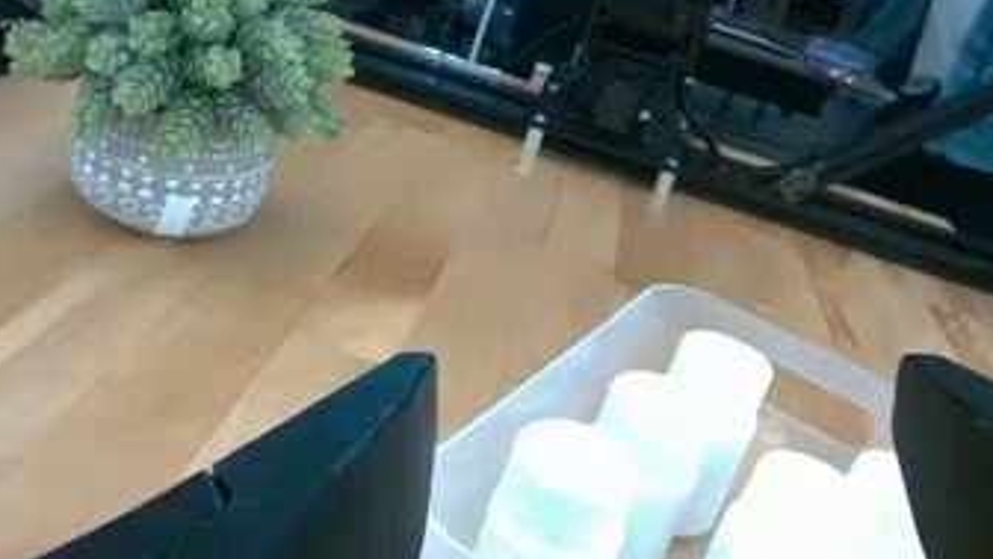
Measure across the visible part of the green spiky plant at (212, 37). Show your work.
True size: about 15.0 cm
Edge pixels: (10, 27), (347, 45)
Size in pixels = sqrt((347 - 10)^2 + (45 - 27)^2) = 337 px
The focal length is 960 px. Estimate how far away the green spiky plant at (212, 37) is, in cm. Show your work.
Depth = focal length * true size / size in pixels = 960 * 15.0 / 337 = 42.7 cm
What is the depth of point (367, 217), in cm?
55.6
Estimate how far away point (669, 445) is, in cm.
30.4
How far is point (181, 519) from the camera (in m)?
0.07
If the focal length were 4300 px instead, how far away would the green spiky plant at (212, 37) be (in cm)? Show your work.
Depth = focal length * true size / size in pixels = 4300 * 15.0 / 337 = 191.4 cm
